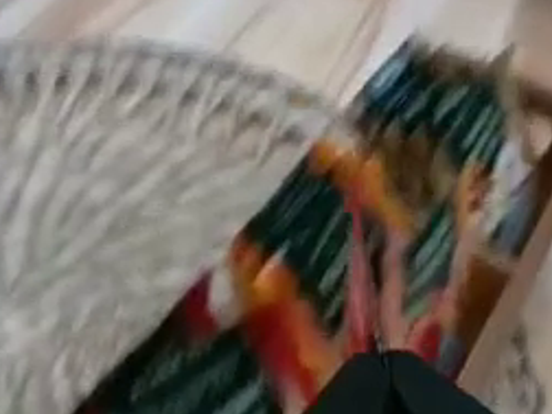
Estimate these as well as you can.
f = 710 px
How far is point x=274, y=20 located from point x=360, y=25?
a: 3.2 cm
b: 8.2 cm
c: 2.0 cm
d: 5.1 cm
d: 5.1 cm
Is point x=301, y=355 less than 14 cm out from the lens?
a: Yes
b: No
b: No
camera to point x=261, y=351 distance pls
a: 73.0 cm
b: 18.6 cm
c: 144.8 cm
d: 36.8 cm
b: 18.6 cm
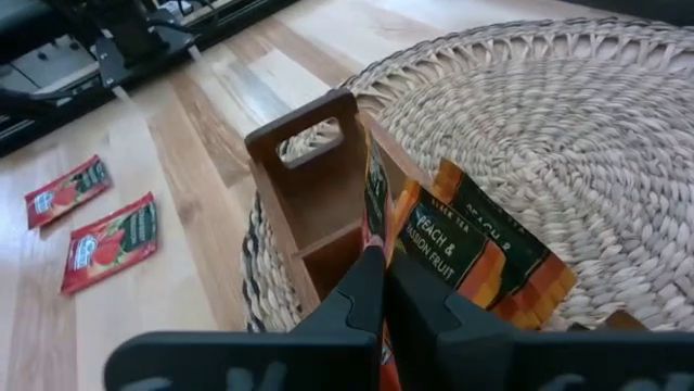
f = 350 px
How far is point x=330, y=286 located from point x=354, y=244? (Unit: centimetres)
2.2 cm
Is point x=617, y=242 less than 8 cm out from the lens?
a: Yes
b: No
b: No
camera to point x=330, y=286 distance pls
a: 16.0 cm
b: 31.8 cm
a: 16.0 cm
